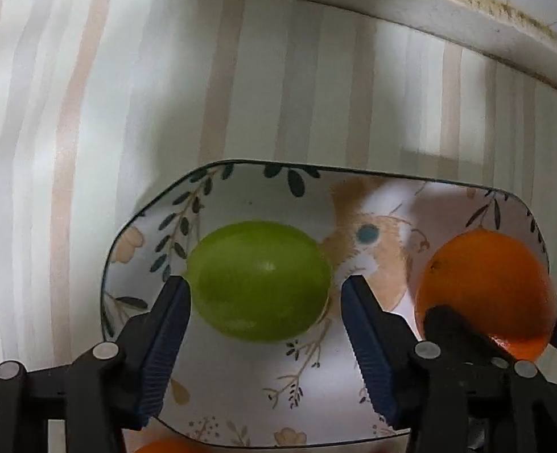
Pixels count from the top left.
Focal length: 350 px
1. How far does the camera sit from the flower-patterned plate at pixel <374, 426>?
Looks like 18.7 centimeters.
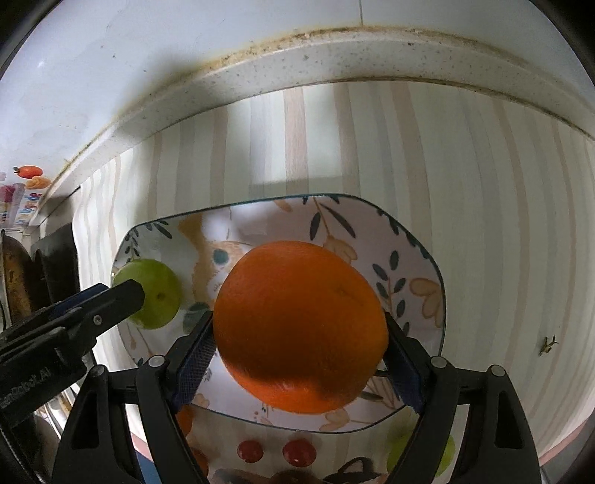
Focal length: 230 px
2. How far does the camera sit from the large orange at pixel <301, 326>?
Looks like 7.7 centimeters.
